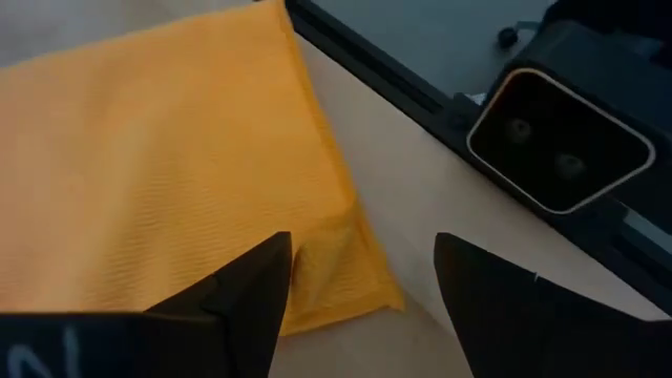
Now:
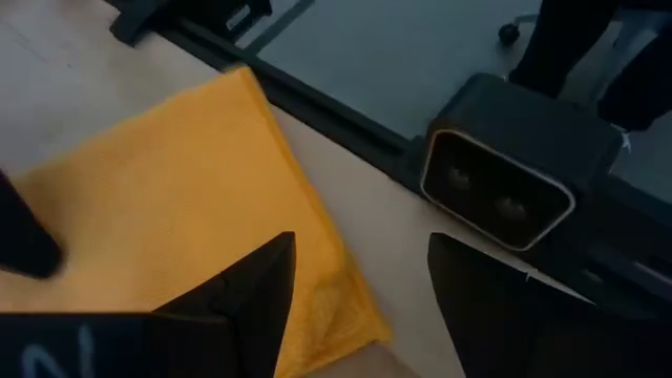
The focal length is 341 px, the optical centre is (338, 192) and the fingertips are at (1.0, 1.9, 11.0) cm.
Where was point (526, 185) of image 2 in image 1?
[600, 139]
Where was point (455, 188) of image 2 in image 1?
[510, 140]
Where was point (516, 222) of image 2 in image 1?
[568, 181]
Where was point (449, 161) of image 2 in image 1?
[515, 110]
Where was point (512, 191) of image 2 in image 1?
[578, 147]
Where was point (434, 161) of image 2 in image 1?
[495, 108]
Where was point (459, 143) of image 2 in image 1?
[536, 87]
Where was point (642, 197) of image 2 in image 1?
out of view
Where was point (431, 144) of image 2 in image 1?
[500, 87]
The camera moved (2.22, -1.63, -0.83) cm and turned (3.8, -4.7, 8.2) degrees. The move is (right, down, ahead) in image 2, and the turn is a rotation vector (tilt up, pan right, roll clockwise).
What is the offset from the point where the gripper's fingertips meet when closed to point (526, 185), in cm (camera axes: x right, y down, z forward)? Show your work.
In image 1: (600, 139)
Lens distortion: small
Without the rotation = (600, 139) rotated by (-3.8, 4.7, -8.2) degrees = (634, 118)
Shift in x = 634 - 526 = 108 px
Pixels from centre = 634 - 338 = 296 px
Depth = (focal length * move right - pixels from centre * move ahead) / shift = (341 * 2.22 - 296 * (-0.83)) / 108 = (757.02 - (-245.68)) / 108 = 1002.7 / 108 = 9.3 cm
Right of the camera = (x - centre x) * depth / focal length = (526 - 338) * 9.3 / 341 = 5.1 cm
Down from the camera = (y - centre y) * depth / focal length = (185 - 192) * 9.3 / 341 = -0.2 cm
From the fingertips = (right, down, depth) - fingertips = (5.1, -0.2, 9.3) - (1.0, 1.9, 11.0) = (4.1, -2.1, -1.7) cm
Would closing now pinch that exact spot? no
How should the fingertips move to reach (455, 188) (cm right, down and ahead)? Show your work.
In image 1: (510, 140)
Lens distortion: small
Without the rotation = (510, 140) rotated by (-3.8, 4.7, -8.2) degrees = (536, 134)
Shift in x = 536 - 455 = 81 px
Pixels from centre = 536 - 338 = 198 px
Depth = (focal length * move right - pixels from centre * move ahead) / shift = (341 * 2.22 - 198 * (-0.83)) / 81 = (757.02 - (-164.34)) / 81 = 921.36 / 81 = 11.4 cm
Right of the camera = (x - centre x) * depth / focal length = (455 - 338) * 11.4 / 341 = 3.9 cm
Down from the camera = (y - centre y) * depth / focal length = (188 - 192) * 11.4 / 341 = -0.1 cm
From the fingertips = (right, down, depth) - fingertips = (3.9, -0.1, 11.4) - (1.0, 1.9, 11.0) = (2.9, -2.0, 0.4) cm
Would closing now pinch that exact spot? maybe
